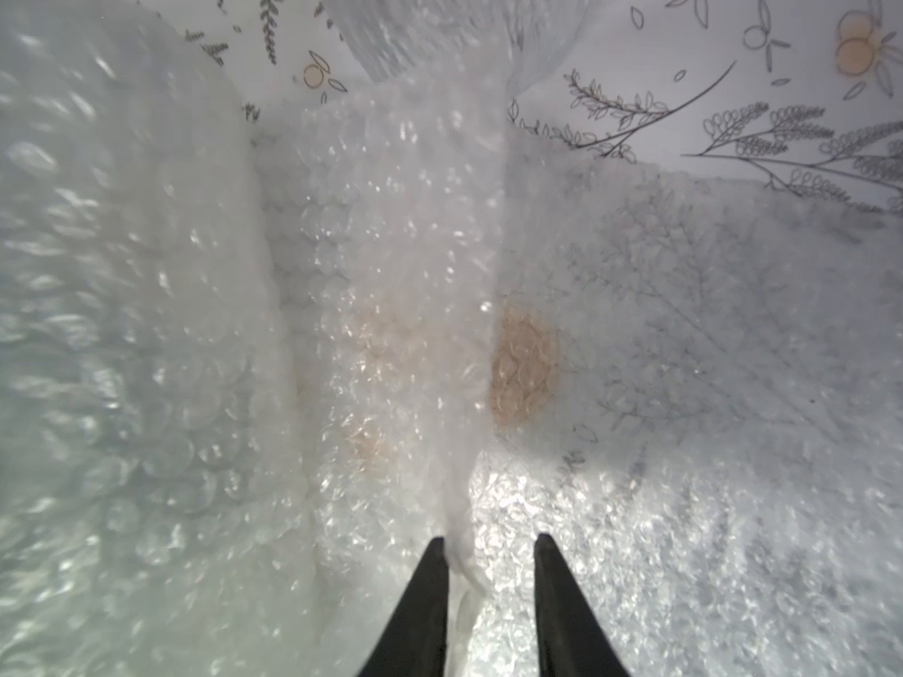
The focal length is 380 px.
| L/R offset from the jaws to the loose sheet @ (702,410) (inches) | 2.7 to the right |
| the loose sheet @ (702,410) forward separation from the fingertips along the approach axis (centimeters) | 3.9 |
